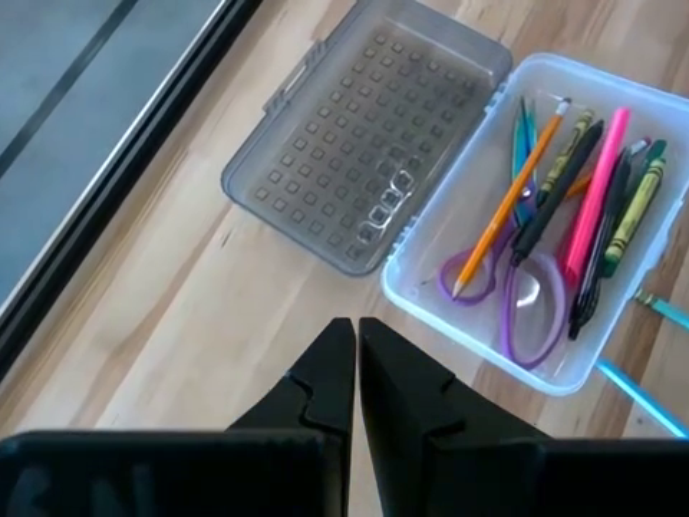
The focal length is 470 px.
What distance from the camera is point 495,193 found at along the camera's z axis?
1.149 ft

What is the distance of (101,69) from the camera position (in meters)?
1.727

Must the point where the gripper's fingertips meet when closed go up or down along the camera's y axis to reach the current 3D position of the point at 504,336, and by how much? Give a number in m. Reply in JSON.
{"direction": "down", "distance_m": 0.029}

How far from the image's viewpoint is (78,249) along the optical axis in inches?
14.88

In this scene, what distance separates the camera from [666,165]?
1.107ft

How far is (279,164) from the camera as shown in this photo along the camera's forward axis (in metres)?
0.388

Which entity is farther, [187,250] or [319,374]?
[187,250]

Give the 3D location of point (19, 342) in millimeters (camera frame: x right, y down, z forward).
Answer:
(-262, 68, 356)

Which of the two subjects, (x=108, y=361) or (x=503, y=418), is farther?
(x=108, y=361)

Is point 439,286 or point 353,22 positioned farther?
point 353,22

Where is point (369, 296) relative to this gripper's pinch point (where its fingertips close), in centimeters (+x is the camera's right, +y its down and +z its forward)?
(1.4, 0.7, 22.6)

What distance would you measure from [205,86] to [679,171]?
39.3 centimetres

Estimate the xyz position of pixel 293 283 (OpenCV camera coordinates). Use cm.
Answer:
(-3.9, 1.9, 34.9)

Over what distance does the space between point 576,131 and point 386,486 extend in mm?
344

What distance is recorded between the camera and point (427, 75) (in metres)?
0.400

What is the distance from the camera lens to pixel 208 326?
0.346 meters

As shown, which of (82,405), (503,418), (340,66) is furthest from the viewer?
(340,66)

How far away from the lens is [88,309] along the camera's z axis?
366mm

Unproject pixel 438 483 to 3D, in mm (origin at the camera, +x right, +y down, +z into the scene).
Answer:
(11, 27, 57)

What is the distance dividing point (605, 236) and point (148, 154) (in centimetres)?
37.0

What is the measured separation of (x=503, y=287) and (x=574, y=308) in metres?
0.046

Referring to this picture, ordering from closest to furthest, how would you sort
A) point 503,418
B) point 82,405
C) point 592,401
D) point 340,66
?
point 503,418, point 592,401, point 82,405, point 340,66

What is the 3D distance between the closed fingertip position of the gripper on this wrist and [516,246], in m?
0.237

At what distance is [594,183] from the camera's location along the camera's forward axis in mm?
332

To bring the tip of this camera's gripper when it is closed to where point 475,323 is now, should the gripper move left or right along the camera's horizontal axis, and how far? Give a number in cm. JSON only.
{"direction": "right", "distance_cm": 8.2}

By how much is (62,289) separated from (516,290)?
0.353 metres

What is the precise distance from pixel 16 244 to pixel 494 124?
1669 millimetres
